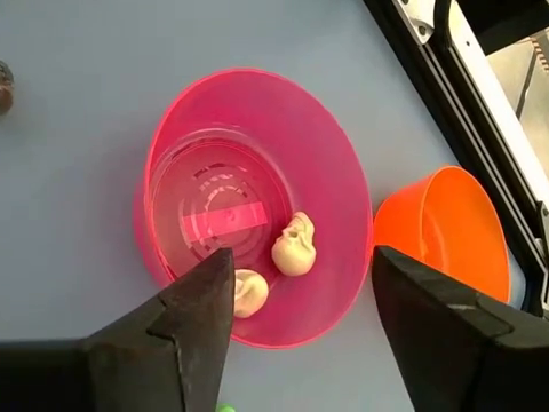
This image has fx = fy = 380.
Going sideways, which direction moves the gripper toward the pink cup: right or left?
left
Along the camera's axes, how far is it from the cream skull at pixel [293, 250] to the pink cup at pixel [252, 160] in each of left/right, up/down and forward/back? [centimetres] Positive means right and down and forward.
[-2.2, -4.7, 1.6]
